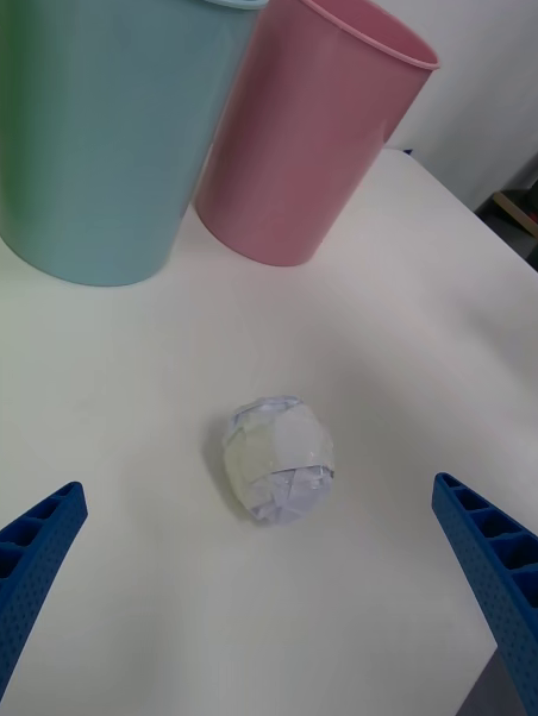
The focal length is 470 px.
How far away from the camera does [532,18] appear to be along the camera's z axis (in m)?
0.82

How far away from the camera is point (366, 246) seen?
2.023 ft

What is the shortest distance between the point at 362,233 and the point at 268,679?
1.731ft

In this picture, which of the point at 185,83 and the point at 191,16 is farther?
the point at 185,83

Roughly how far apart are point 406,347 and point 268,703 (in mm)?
357

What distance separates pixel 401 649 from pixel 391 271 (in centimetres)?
43.1

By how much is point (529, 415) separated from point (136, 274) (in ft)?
1.46

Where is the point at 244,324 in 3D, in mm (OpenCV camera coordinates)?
(-23, -31, 432)

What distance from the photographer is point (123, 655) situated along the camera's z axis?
24.2cm

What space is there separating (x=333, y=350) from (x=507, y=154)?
1042 millimetres

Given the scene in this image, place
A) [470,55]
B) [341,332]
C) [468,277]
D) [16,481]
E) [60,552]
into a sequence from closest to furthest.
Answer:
[60,552] → [16,481] → [341,332] → [468,277] → [470,55]

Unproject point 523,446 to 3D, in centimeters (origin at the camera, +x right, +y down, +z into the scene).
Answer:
(26.4, 9.2, 48.5)

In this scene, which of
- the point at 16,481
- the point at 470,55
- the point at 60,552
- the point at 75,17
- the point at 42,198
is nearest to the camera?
the point at 60,552

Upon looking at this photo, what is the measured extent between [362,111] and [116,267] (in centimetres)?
23.7

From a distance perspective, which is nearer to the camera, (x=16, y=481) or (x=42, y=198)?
(x=16, y=481)

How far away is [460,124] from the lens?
37.23 inches

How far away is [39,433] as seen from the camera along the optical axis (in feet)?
0.96

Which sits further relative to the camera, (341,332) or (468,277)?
(468,277)

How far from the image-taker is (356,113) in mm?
380

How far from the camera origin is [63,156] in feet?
0.98

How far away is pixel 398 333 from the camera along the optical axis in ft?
1.71

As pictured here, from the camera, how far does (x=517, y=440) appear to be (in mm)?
486

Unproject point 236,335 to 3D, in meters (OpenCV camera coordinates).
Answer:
(-0.029, -0.020, 0.417)
